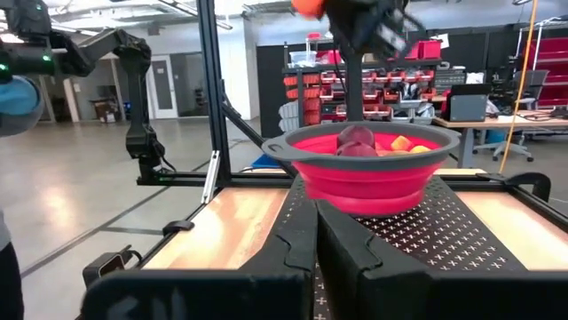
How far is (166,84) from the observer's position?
5.330 meters

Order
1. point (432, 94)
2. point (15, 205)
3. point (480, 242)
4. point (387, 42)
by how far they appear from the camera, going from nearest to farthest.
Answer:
point (480, 242)
point (387, 42)
point (432, 94)
point (15, 205)

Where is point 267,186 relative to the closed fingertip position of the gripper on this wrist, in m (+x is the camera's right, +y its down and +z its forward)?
(-0.060, 0.049, 0.684)

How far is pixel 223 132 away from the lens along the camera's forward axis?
770 millimetres

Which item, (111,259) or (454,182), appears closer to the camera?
(111,259)

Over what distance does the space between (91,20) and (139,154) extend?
214.44 inches

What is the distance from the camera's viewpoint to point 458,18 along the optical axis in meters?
4.405

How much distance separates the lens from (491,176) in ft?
2.366

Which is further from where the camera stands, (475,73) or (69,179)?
(475,73)

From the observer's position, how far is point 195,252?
0.511 metres

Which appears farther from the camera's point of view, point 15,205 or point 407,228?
point 15,205

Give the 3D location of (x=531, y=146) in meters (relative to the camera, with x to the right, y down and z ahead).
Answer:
(3.525, -0.221, 4.071)

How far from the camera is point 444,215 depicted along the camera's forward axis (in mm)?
309

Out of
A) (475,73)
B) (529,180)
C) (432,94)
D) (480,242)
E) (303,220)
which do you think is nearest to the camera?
(303,220)

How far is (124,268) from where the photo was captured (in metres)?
0.433

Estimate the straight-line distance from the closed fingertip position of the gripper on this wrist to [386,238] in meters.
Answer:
0.194

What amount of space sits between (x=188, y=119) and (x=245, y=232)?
215.28 inches

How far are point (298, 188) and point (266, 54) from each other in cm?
458.2

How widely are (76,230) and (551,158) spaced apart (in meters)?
5.167

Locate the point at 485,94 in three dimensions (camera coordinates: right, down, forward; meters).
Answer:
(1.416, -0.473, 2.007)

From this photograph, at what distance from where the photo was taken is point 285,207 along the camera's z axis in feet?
1.159

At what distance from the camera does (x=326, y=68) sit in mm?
2415

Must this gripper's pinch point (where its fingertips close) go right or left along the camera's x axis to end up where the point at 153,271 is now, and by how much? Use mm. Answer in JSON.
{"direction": "left", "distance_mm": 27}

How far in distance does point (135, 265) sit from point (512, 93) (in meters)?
3.052

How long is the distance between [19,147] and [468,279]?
7.492 meters

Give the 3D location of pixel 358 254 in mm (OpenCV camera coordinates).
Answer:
(16, 21, 64)

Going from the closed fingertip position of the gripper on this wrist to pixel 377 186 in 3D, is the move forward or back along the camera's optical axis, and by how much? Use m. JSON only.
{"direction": "forward", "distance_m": 0.168}
